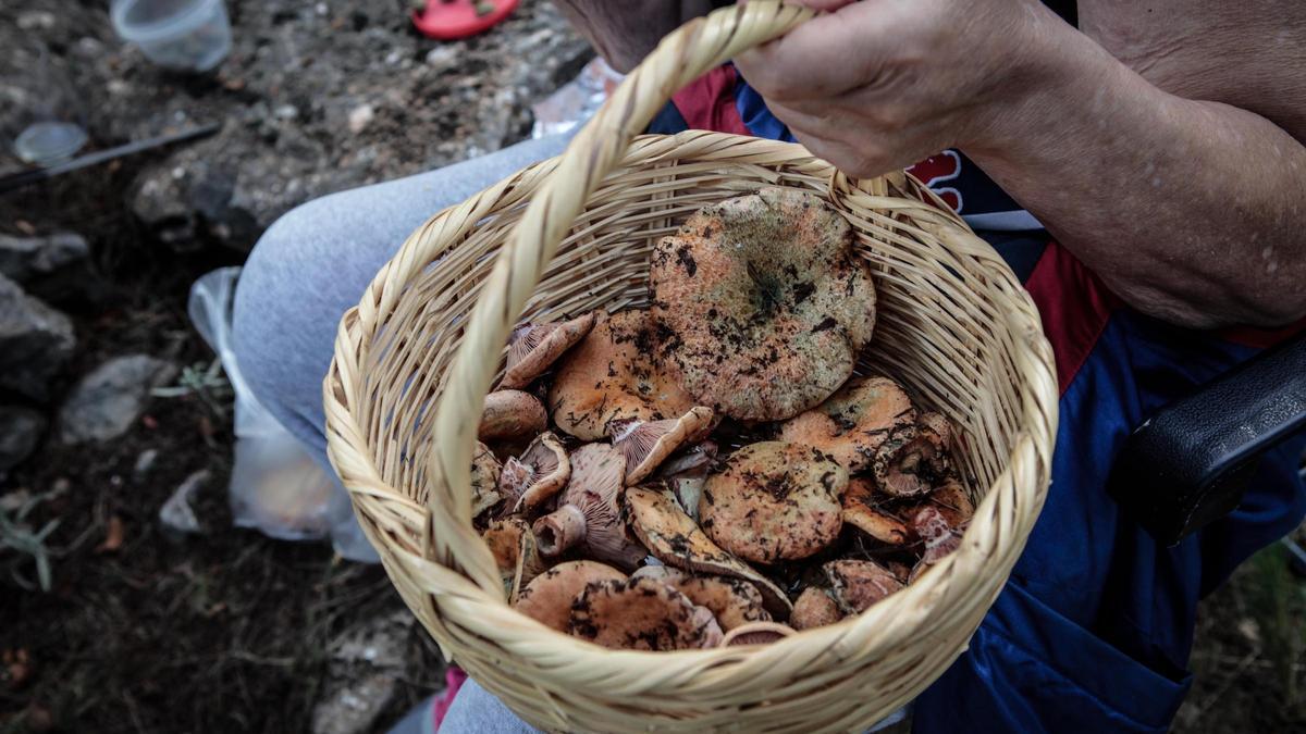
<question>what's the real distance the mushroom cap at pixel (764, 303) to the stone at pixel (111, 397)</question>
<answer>about 0.536 m</answer>
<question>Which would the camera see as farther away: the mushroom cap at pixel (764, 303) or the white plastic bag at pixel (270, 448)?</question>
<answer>the white plastic bag</answer>
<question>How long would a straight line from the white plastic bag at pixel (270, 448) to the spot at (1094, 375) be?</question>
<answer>about 0.504 m</answer>
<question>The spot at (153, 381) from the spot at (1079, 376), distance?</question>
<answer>about 0.634 m</answer>
